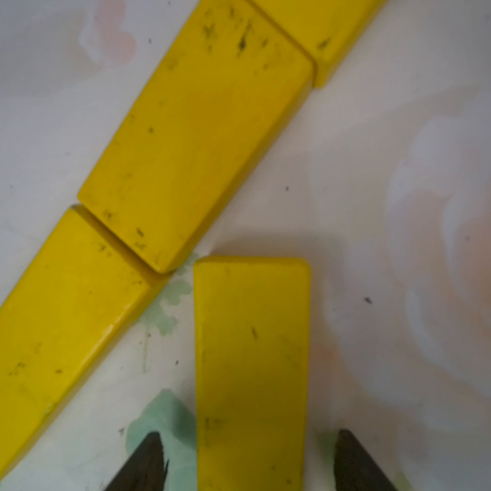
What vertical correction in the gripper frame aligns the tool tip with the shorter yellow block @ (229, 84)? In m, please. Up by 0.090m
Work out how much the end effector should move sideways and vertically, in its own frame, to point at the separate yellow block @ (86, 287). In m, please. Left by 0.045m, up by 0.044m
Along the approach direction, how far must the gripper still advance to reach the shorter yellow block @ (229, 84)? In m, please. Around 0.023m
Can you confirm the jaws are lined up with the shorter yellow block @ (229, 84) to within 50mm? No
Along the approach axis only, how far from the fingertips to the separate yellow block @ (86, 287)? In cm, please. Around 1.1cm
